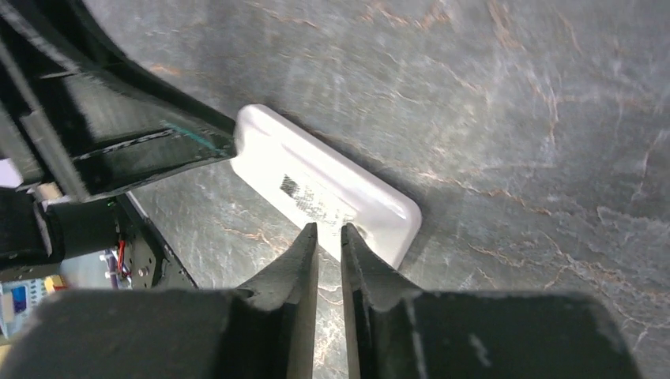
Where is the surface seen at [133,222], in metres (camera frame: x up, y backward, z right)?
(-0.034, -0.370, -0.218)

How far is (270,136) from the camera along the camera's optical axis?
0.193 metres

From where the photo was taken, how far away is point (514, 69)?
0.427 ft

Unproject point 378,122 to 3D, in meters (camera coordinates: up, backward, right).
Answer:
(0.034, -0.171, 0.022)

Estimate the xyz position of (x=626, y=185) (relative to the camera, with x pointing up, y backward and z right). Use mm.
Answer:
(2, -115, 99)

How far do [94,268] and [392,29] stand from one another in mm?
561

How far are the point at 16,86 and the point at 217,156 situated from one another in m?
0.093

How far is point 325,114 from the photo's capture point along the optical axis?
192mm

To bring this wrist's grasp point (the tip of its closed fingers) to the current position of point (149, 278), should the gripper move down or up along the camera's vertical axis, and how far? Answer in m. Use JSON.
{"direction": "down", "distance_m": 0.077}

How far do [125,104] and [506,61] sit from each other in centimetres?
17.8

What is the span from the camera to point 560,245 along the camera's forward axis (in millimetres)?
130

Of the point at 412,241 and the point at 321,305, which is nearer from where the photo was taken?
the point at 412,241

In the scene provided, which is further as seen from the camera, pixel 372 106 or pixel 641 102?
pixel 372 106

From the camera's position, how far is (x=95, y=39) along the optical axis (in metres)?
0.189

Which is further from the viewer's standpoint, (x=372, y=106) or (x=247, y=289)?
(x=372, y=106)

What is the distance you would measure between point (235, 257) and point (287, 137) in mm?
130

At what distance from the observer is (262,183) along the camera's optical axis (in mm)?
202

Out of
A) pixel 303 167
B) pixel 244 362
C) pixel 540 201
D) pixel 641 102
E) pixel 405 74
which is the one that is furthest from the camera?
pixel 303 167

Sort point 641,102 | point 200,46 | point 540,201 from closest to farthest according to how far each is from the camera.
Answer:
1. point 641,102
2. point 540,201
3. point 200,46

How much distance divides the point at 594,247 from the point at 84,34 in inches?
10.36

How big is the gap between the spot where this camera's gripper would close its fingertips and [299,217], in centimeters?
3.9

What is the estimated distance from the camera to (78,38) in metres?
0.185

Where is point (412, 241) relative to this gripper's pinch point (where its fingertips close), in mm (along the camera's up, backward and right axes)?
(-7, -11, 39)

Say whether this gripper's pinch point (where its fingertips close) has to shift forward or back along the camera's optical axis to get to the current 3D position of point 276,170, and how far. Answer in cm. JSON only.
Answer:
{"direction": "forward", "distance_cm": 4.3}

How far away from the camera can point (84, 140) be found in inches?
6.82

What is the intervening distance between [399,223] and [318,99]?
0.085 meters

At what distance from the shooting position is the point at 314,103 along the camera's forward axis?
196 millimetres
